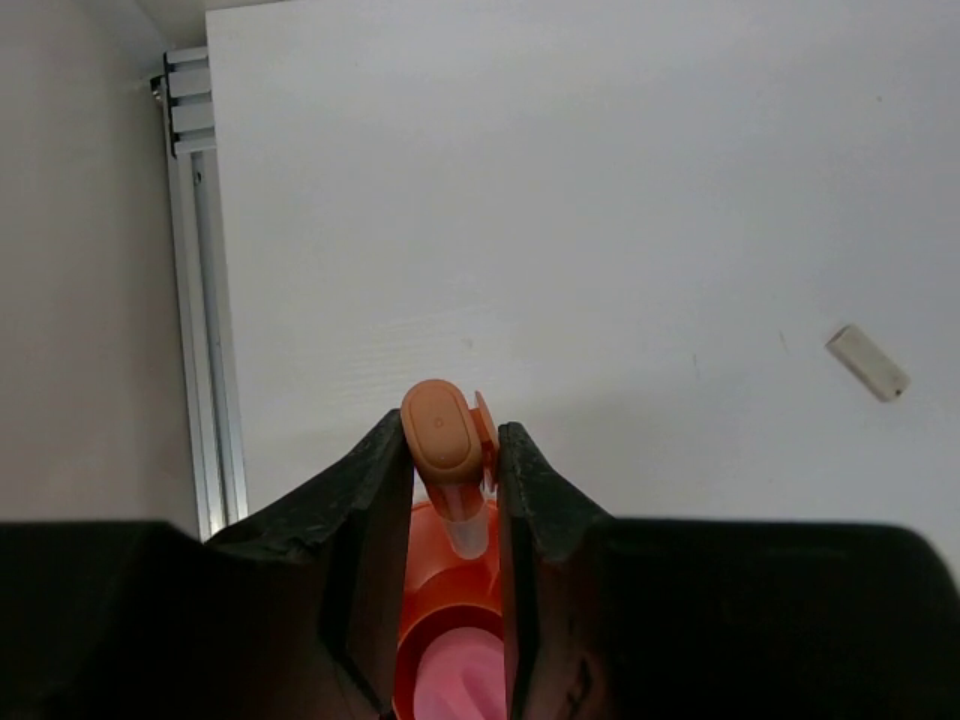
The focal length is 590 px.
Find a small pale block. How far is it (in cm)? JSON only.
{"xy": [848, 345], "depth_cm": 39.2}
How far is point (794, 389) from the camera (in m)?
0.40
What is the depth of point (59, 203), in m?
0.34
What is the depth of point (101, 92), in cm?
40.2
